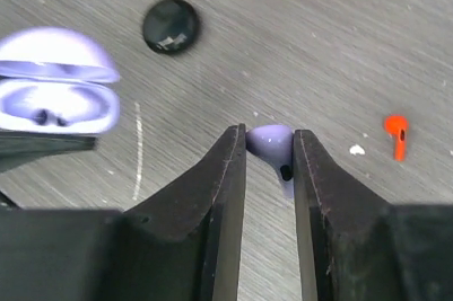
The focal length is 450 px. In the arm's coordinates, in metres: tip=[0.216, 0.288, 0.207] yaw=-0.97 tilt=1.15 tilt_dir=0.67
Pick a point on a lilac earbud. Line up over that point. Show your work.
Lilac earbud: pixel (268, 141)
Where the gripper would land: (269, 138)
Gap right in the picture ≈ 0.001 m
Gap up in the picture ≈ -0.003 m
Picture right, in the arm's axes = (cos(yaw), sin(yaw)) = (cos(-0.97), sin(-0.97)) = (0.565, -0.825)
Picture up, in the arm's axes = (-sin(yaw), cos(yaw)) = (0.825, 0.565)
Move = gap right × picture right + gap up × picture up = 0.001 × (0.565, -0.825) + (-0.003) × (0.825, 0.565) = (-0.002, -0.003) m
Goal = tip + move = (0.216, 0.288) + (-0.002, -0.003) = (0.214, 0.285) m
Distance to move = √((-0.002)² + (-0.003)²) = 0.004 m
Already lined up (within 0.02 m)? 0.004 < 0.02, so yes
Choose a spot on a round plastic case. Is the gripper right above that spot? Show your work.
Round plastic case: pixel (54, 68)
Where the gripper would land: (269, 138)
Gap right in the picture ≈ -0.084 m
Gap up in the picture ≈ 0.030 m
Picture right, in the arm's axes = (cos(yaw), sin(yaw)) = (cos(-0.97), sin(-0.97)) = (0.565, -0.825)
Picture up, in the arm's axes = (-sin(yaw), cos(yaw)) = (0.825, 0.565)
Move = gap right × picture right + gap up × picture up = -0.084 × (0.565, -0.825) + 0.030 × (0.825, 0.565) = (-0.023, 0.086) m
Goal = tip + move = (0.216, 0.288) + (-0.023, 0.086) = (0.193, 0.374) m
Distance to move = √((-0.023)² + 0.086²) = 0.089 m
Lined up (within 0.02 m)? 0.089 ≥ 0.02, so no
